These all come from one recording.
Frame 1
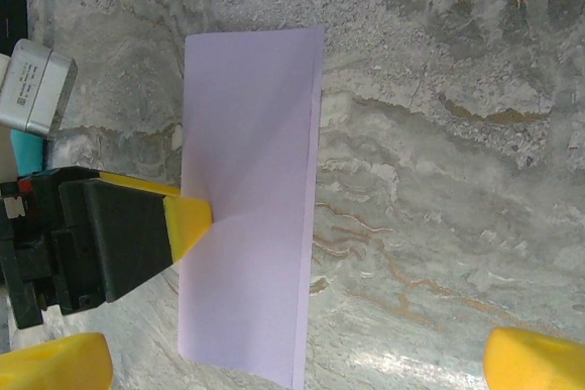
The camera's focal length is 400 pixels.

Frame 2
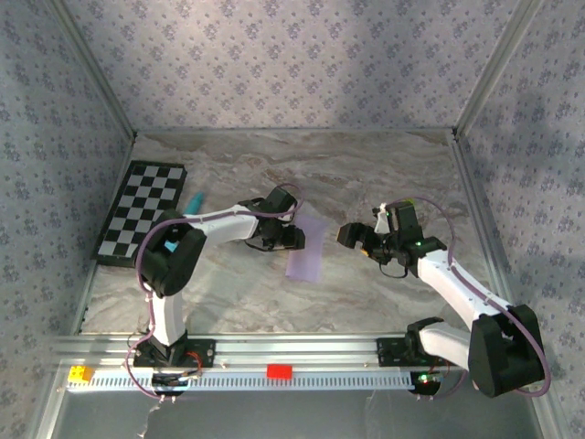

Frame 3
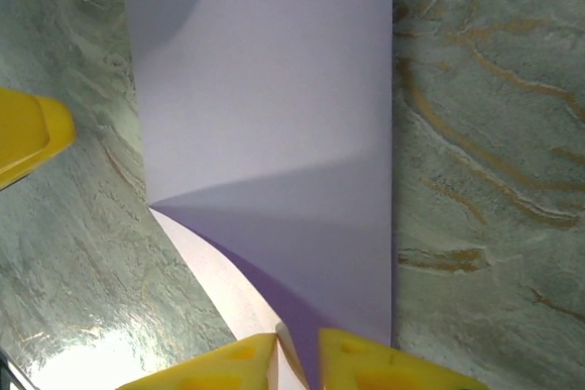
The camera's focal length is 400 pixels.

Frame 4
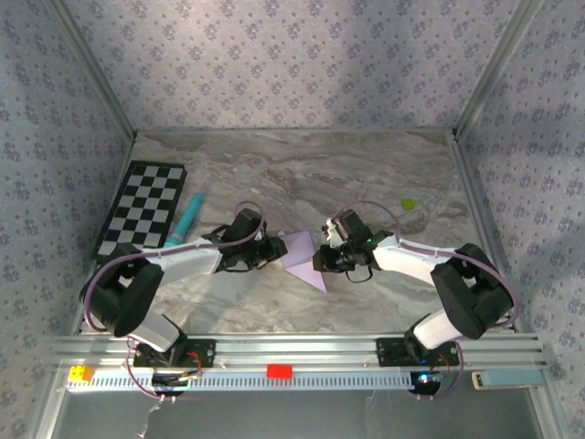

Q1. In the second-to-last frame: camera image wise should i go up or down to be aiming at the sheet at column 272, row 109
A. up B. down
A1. A

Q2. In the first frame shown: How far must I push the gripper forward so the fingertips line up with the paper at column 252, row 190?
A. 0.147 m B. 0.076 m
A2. A

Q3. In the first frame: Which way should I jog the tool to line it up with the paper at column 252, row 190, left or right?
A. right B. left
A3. B

